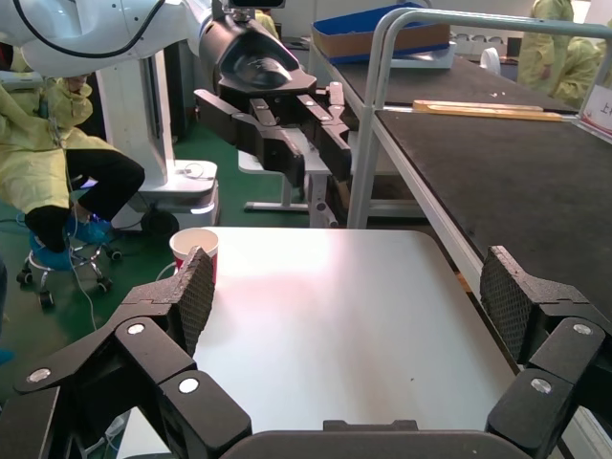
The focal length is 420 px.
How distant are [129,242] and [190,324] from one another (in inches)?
94.24

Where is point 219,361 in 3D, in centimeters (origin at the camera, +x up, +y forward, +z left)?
(-20.8, 65.6, 13.6)

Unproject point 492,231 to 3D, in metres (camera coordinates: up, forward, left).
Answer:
(-0.004, 0.599, -0.272)

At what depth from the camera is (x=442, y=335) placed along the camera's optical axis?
0.73m

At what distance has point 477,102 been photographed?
126.4 centimetres

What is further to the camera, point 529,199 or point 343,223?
point 343,223

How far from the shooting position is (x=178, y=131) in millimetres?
3580

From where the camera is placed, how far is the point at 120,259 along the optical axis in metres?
2.19

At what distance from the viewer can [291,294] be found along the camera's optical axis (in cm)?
80.9

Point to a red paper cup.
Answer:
(195,244)

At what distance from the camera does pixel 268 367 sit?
651 millimetres

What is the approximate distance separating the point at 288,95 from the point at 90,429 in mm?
277

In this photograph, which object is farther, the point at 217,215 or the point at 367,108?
the point at 217,215

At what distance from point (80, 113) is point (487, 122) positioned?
4.581 ft

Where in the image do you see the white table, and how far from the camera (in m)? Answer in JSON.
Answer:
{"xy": [340, 326], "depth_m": 0.740}

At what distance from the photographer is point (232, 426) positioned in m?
0.07

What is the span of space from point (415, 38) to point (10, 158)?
5.221 ft

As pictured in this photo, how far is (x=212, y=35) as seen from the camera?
35.6 cm

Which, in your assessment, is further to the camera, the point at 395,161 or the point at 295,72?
the point at 395,161
